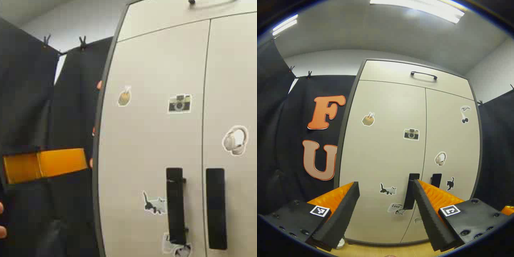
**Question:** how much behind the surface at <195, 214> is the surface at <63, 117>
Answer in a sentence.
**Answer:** That's about 92.0 cm.

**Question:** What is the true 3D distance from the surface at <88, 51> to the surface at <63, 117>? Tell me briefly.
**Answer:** Just about 40.7 cm.

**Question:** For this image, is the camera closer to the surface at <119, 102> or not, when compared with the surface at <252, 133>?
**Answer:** nope

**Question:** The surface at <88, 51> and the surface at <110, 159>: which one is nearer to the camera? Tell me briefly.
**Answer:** The surface at <110, 159>, it seems.

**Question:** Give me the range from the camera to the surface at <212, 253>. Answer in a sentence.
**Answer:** I'd say 36.5 cm.

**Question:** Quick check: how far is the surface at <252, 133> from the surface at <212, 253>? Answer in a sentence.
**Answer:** That's roughly 23.6 cm.

